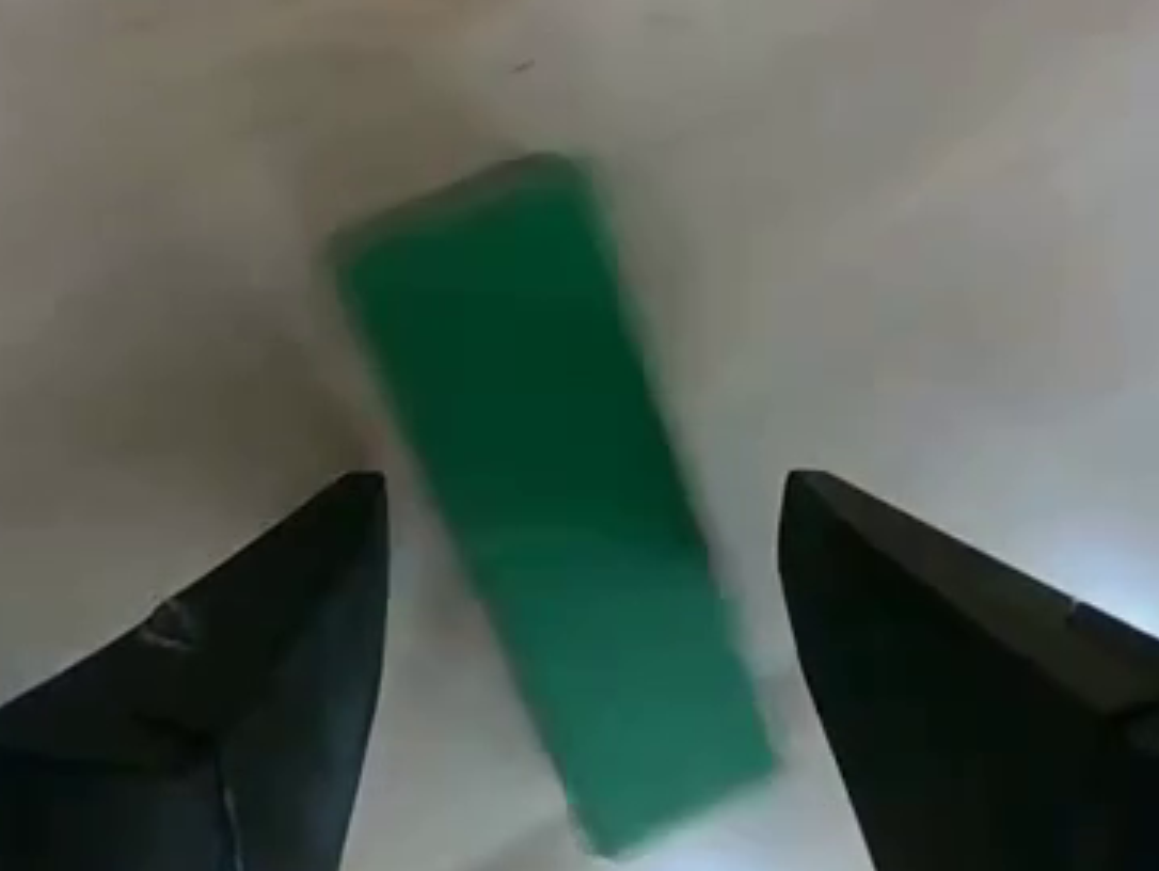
The breadth of the green bar block is about 24 millimetres.
From the viewpoint of this photo, the green bar block is 106 millimetres away.
